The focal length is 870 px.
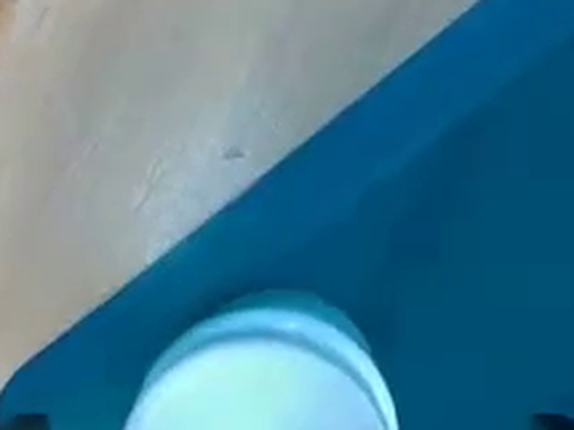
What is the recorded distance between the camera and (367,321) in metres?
0.176

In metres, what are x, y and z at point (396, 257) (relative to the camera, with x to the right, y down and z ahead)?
(0.021, 0.009, 0.176)

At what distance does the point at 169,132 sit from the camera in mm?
179

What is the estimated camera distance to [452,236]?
0.577 feet

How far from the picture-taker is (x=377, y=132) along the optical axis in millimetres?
176

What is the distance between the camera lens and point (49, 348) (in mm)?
177

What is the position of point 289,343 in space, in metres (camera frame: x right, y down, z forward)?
(0.000, 0.016, 0.105)

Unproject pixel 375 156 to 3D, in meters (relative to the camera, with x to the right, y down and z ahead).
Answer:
(0.017, -0.011, 0.176)

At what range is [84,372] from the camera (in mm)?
177

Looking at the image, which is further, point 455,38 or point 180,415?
point 455,38

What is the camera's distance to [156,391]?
0.104 metres

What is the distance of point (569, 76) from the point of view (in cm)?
17.6

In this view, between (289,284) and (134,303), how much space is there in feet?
0.105

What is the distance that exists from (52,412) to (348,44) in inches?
3.80

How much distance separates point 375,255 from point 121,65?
64mm

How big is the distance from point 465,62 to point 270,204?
0.047 metres

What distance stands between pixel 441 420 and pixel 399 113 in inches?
2.43

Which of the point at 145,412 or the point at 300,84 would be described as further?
the point at 300,84

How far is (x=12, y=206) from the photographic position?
179 millimetres

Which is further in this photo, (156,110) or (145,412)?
(156,110)

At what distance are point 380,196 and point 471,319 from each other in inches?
1.20
